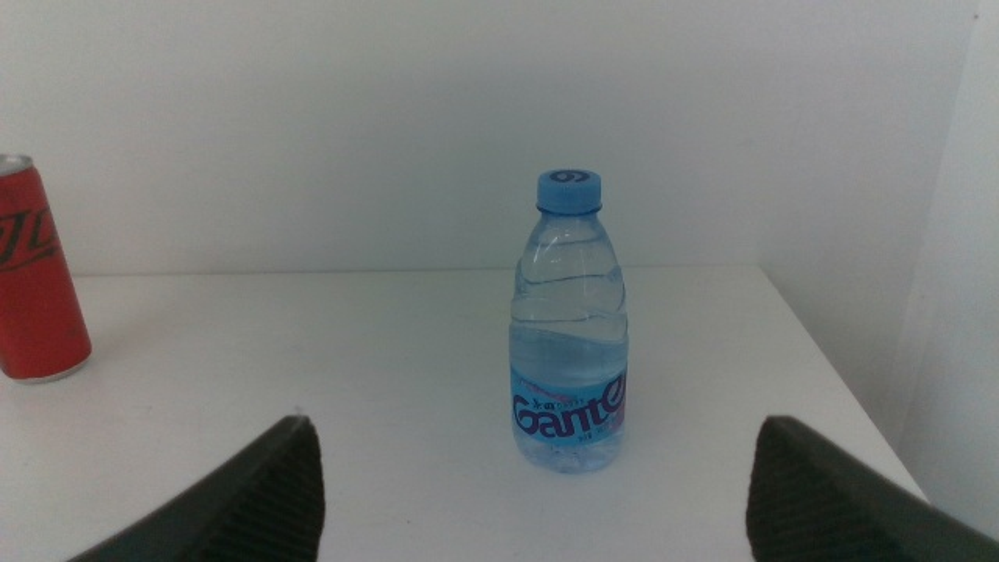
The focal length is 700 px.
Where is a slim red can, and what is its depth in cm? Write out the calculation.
Pixel: (35, 269)
Opposite edges: (46, 195), (46, 377)
Size in the image = 377 - 195 = 182 px
Real size ≈ 12.5 cm
Depth = focal length · real size / size in the image = 700 · 12.5 / 182 = 48.1 cm
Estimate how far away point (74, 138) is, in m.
0.617
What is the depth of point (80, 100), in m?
0.602
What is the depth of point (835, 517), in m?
0.092
